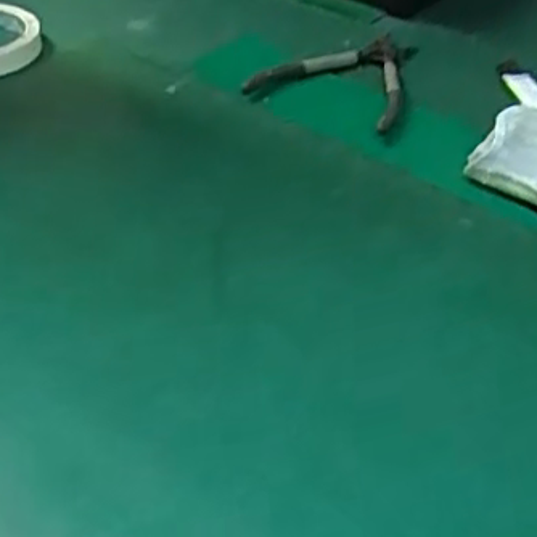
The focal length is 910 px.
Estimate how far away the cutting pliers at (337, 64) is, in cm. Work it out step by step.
Edges: (247, 78), (397, 124)
Actual span across the view ~ 11.3 cm
Apparent span = sqrt((397 - 247)**2 + (124 - 78)**2) = 157 px
Distance = focal length * actual span / apparent span = 910 * 11.3 / 157 = 65.5 cm
